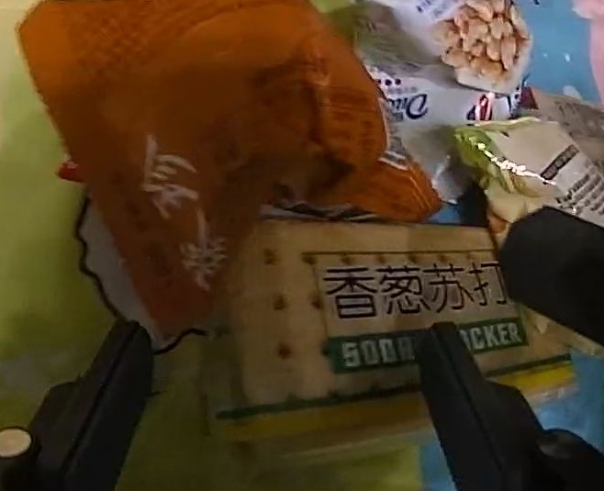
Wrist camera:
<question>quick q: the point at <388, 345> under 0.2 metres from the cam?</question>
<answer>Yep.</answer>
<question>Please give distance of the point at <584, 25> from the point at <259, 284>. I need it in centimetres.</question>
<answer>About 23.2 centimetres.</answer>
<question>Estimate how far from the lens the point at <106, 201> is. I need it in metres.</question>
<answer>About 0.104 metres.</answer>
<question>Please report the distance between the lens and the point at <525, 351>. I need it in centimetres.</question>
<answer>About 14.1 centimetres.</answer>
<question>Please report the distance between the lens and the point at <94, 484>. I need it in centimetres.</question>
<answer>About 7.7 centimetres.</answer>
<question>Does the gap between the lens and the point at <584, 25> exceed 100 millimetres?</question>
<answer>Yep.</answer>
